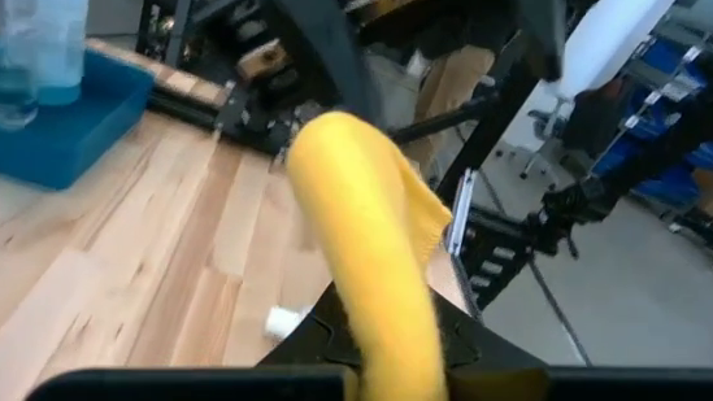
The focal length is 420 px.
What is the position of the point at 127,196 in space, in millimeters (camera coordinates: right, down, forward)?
(-278, -5, 498)

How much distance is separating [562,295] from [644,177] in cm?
201.7

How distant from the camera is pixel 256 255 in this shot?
51.4cm

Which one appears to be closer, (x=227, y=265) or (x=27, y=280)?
(x=27, y=280)

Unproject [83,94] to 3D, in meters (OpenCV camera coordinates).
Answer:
(-0.416, -0.162, 0.622)

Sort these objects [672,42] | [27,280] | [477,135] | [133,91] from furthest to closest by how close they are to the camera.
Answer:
[672,42], [477,135], [133,91], [27,280]

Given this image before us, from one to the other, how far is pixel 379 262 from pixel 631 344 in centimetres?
291.9

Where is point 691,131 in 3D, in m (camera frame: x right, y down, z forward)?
(0.520, -0.107, 0.672)

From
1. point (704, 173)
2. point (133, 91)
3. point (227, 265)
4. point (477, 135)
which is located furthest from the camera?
point (704, 173)

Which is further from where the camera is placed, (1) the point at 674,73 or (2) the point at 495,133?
(1) the point at 674,73

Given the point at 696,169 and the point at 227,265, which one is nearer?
the point at 227,265

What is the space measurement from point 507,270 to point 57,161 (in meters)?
0.789

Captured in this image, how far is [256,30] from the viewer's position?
190 millimetres

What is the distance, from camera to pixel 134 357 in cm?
34.7

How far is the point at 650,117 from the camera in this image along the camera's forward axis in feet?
13.391

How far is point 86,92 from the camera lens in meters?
0.628

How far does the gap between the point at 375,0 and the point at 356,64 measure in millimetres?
52

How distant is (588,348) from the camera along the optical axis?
85.88 inches

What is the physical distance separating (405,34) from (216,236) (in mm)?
391

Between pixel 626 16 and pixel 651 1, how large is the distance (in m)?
0.199

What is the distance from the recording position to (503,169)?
391.4 cm

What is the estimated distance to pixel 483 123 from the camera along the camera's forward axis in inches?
27.91

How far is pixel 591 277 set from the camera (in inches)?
114.07
